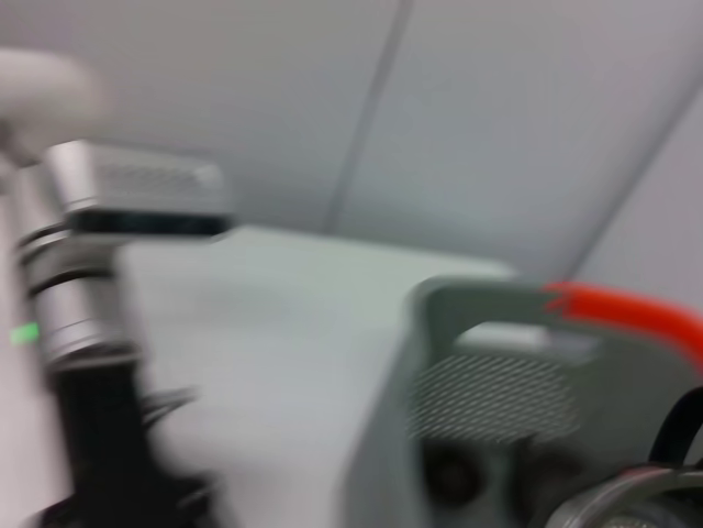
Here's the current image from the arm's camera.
Question: Estimate how far from the lens the surface at (x=38, y=25) is. [centimetres] Round it.
Answer: 64

Question: depth from camera for the surface at (x=416, y=191)
[centimetres] Round it.
Answer: 78

Question: Distance to the surface at (x=487, y=124) exceeds distance to the surface at (x=220, y=327) by how much? [centimetres] Round it.
Answer: 12

Question: Depth to the surface at (x=204, y=112), please. [centimetres] Round it.
Answer: 70

Question: What's the camera's distance to the surface at (x=141, y=285)? [centimetres] Round it.
Answer: 62

Question: Give me the range from the camera to the surface at (x=78, y=25). [centimetres] Round it.
Answer: 64

